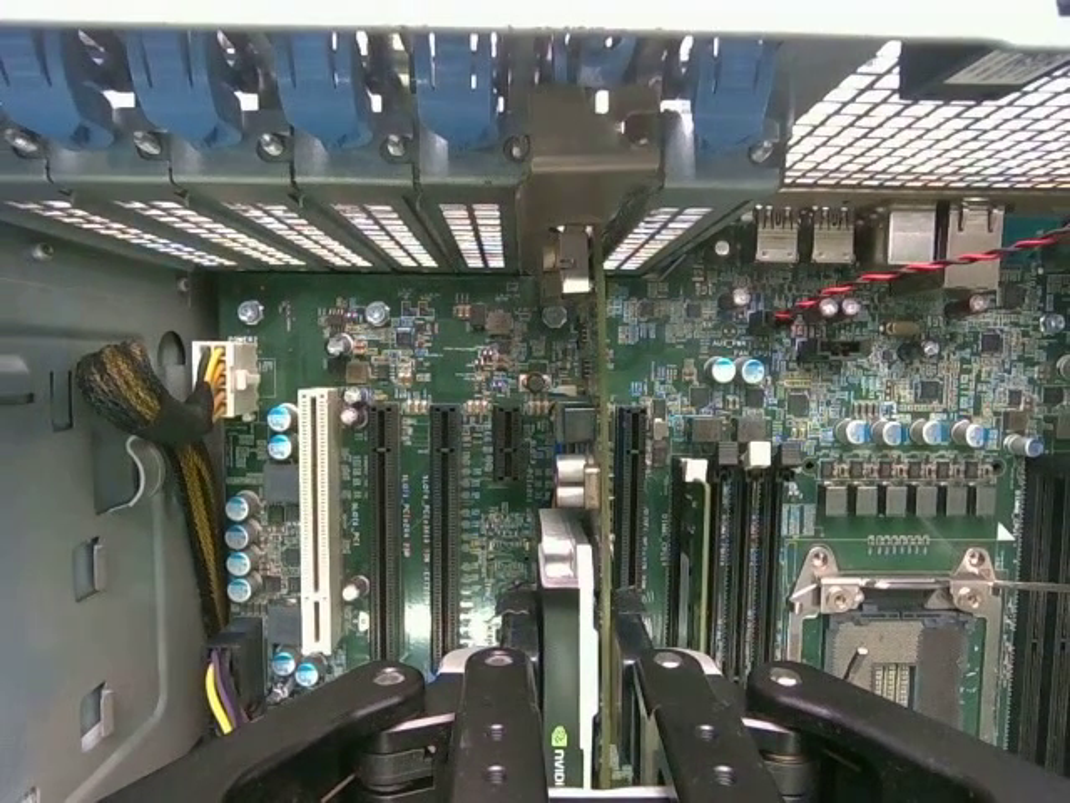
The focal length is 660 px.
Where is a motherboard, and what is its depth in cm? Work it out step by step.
Pixel: (815, 467)
Opposite edges: (227, 447), (1023, 492)
Apparent size = √((1023 - 227)² + (492 - 447)²) = 797 px
True size ≈ 27.5 cm
Distance = focal length × true size / apparent size = 660 × 27.5 / 797 = 22.8 cm
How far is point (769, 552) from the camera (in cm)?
22.5
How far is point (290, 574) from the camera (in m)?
0.223
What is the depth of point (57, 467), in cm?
15.2
